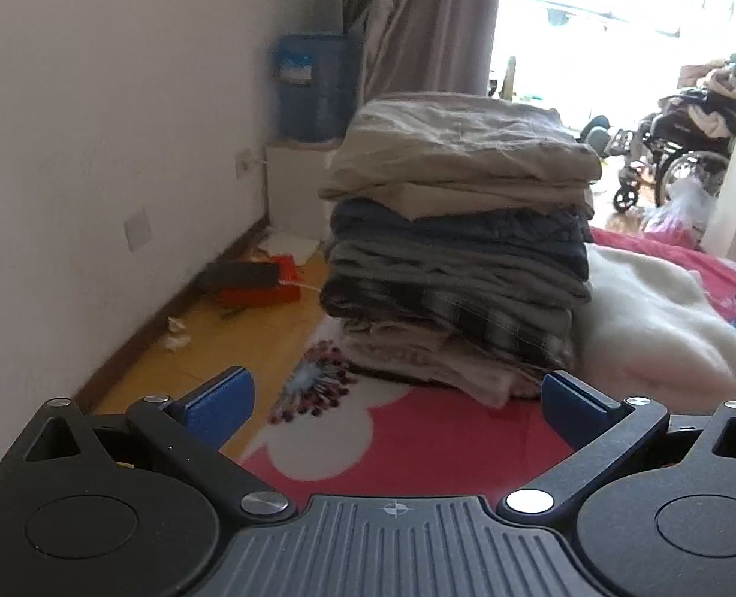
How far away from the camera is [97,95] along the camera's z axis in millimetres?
751

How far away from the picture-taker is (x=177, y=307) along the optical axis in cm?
123.0

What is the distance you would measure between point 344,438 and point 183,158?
99.5cm

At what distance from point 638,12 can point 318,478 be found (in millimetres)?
3208

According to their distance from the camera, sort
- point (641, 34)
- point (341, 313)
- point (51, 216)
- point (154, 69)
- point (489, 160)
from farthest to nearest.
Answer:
point (641, 34) → point (154, 69) → point (51, 216) → point (341, 313) → point (489, 160)

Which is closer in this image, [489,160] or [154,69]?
[489,160]

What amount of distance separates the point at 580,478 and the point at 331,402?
1.248ft

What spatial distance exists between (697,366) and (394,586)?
17.46 inches

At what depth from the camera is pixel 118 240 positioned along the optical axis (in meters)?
0.96

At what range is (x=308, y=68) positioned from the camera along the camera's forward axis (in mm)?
1326

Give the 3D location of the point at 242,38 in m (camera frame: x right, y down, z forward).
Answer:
(-0.391, -0.772, 1.156)

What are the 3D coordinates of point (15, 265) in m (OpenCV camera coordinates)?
(-0.687, -0.049, 0.675)

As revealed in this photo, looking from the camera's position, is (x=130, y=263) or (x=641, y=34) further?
(x=641, y=34)

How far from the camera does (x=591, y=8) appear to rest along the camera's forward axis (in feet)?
7.25

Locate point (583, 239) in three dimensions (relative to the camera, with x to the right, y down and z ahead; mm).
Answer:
(181, -48, 347)

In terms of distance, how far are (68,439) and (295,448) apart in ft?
1.07

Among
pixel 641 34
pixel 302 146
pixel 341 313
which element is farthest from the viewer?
pixel 641 34

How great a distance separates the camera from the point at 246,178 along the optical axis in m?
1.44

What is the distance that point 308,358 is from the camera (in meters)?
0.50

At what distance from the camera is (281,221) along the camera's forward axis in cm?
161.6

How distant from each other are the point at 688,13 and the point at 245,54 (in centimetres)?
280.9

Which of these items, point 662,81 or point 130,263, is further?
point 662,81

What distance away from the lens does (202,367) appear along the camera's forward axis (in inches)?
42.04
